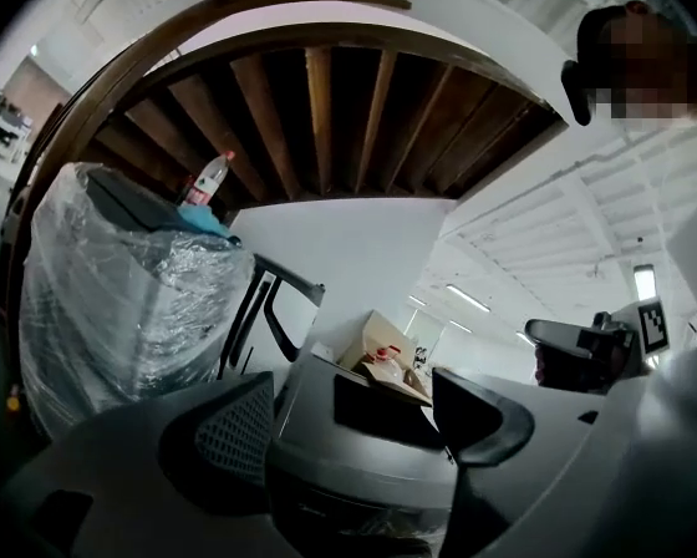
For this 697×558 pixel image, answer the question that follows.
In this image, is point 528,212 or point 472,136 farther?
point 528,212

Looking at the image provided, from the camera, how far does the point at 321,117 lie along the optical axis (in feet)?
2.551

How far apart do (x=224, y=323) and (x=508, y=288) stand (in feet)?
11.844

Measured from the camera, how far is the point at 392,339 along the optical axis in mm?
1572

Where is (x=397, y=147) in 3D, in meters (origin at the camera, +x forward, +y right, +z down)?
(1.021, 0.303, -0.837)

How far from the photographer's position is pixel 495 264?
2.371 metres

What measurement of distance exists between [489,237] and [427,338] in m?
4.675

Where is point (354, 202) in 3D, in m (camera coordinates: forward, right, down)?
(1.599, 0.046, -0.684)

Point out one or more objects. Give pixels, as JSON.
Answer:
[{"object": "grey machine", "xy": [362, 452]}]

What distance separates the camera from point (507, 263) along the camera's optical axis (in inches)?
85.98

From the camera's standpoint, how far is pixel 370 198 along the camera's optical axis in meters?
1.609

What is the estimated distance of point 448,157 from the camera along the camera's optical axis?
115.9cm

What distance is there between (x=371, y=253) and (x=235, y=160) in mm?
1242

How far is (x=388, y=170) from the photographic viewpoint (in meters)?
1.260

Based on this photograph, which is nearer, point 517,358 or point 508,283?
point 508,283

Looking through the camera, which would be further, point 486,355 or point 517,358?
point 486,355

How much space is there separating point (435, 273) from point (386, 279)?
8.216ft

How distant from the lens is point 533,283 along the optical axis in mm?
2129
